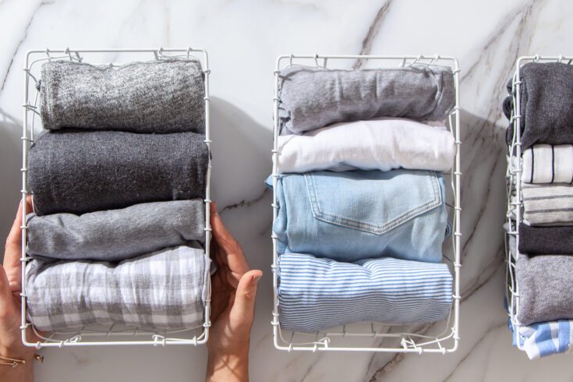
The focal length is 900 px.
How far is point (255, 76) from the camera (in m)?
0.996
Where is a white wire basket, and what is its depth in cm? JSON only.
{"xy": [26, 142], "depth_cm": 98.0}
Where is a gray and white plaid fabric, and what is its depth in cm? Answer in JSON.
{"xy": [118, 291], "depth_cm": 89.8}
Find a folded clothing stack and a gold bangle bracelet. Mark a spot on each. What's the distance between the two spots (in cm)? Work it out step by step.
Folded clothing stack: pixel (118, 196), depth ≈ 90.0 cm
Gold bangle bracelet: pixel (5, 359), depth ≈ 95.4 cm
Offset across the image ≈ 21.7 cm
Depth offset = 95.4 − 90.0 = 5.4 cm
Distance = √(offset across the image² + depth offset²) = √(21.7² + 5.4²) = 22.4 cm
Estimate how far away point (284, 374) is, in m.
1.013
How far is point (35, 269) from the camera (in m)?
0.909
